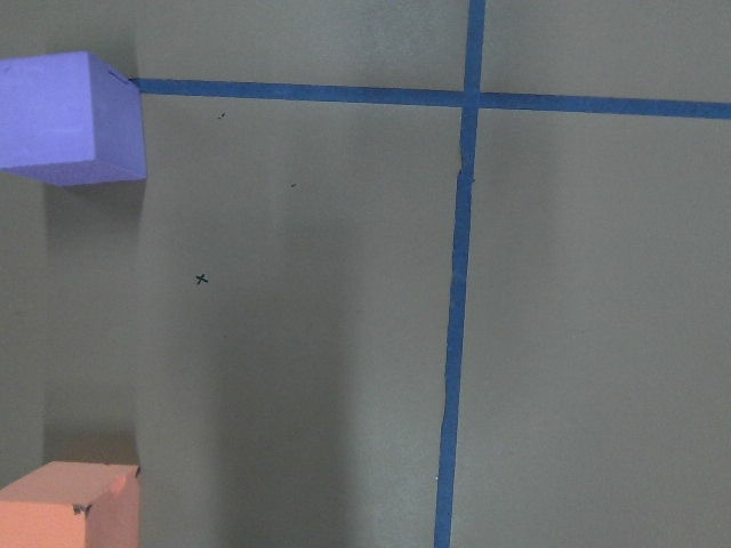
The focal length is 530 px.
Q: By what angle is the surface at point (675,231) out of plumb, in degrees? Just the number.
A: 90
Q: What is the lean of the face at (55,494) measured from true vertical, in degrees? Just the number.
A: 2
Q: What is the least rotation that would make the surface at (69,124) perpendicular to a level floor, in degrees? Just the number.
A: 89
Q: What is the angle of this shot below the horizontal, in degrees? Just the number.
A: 87
